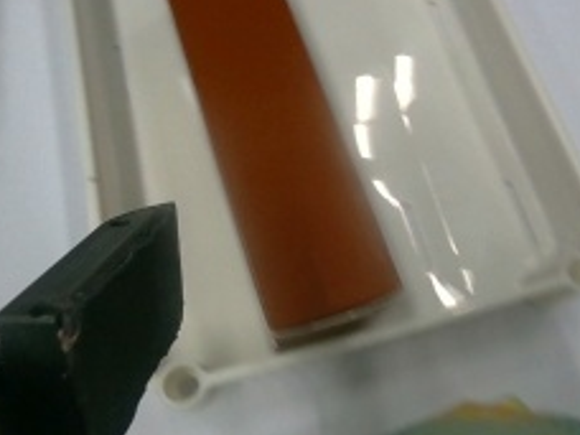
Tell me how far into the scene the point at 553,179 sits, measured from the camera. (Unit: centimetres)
~24.6 cm.
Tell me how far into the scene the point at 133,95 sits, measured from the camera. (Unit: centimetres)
~27.5 cm.
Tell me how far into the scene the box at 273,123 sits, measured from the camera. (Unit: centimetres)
~21.0 cm.
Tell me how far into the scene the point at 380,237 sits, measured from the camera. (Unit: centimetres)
~19.5 cm.
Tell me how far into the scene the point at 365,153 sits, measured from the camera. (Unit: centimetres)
~27.0 cm.
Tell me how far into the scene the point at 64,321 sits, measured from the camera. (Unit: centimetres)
~6.5 cm.
